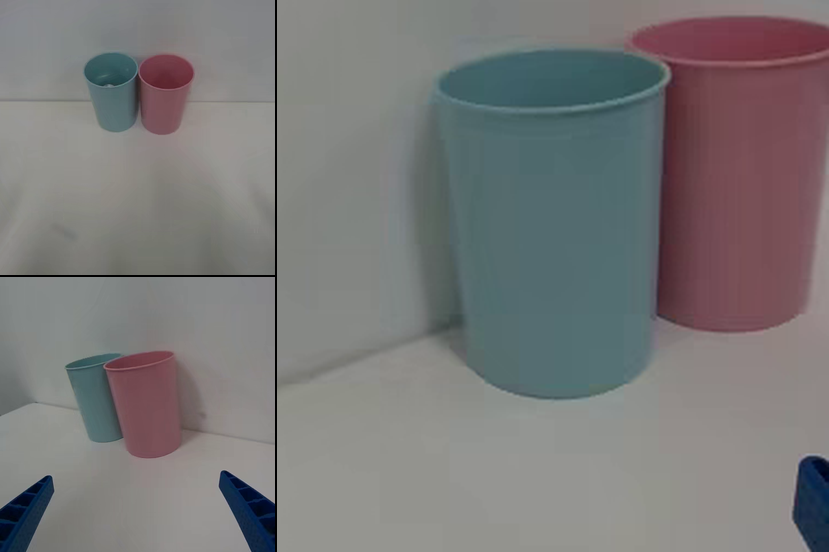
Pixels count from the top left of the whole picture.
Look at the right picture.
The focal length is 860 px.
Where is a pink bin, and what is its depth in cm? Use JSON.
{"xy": [742, 169], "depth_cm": 62.3}
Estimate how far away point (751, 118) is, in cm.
60.6
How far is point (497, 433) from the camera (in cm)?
60.4
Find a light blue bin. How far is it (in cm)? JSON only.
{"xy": [555, 220], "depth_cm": 56.5}
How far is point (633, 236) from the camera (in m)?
0.593
